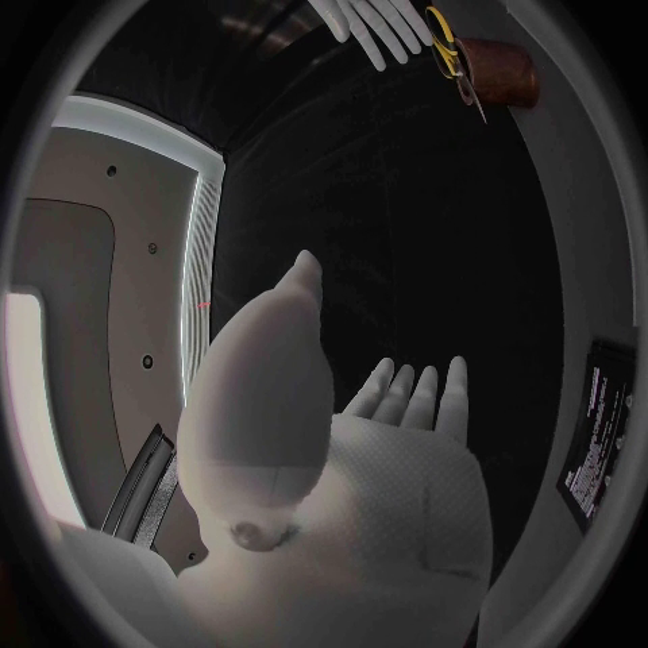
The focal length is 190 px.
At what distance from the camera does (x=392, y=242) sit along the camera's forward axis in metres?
0.565

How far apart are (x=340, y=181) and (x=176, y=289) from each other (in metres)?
1.195

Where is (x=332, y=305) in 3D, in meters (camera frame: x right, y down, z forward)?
(0.030, -0.058, 0.687)

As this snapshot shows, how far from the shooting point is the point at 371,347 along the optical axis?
1.989 ft

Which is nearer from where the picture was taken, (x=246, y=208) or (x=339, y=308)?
(x=339, y=308)

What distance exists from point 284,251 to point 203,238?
828 mm

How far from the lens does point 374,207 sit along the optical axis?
1.942 ft

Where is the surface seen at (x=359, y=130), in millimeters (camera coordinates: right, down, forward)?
(150, -666, 602)

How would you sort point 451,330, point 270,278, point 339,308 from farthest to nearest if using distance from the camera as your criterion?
point 270,278 → point 339,308 → point 451,330

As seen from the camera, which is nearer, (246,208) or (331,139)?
(331,139)

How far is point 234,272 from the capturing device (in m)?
1.064

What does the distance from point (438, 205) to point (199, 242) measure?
1.462m

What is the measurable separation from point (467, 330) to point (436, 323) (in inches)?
3.94

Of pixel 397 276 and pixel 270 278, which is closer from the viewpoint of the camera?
pixel 397 276

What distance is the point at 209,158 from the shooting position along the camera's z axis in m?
1.069

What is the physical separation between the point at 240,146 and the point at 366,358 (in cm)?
157.5

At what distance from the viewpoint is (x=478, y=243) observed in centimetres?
42.1

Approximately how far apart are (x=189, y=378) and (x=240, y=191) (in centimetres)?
113.8

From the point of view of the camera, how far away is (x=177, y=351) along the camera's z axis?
1041 millimetres

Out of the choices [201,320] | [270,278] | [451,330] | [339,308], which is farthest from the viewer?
[201,320]

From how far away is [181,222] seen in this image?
100.1 cm

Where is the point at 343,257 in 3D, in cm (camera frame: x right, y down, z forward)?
(7.0, -20.3, 66.2)

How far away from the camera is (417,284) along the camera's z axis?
0.525 metres
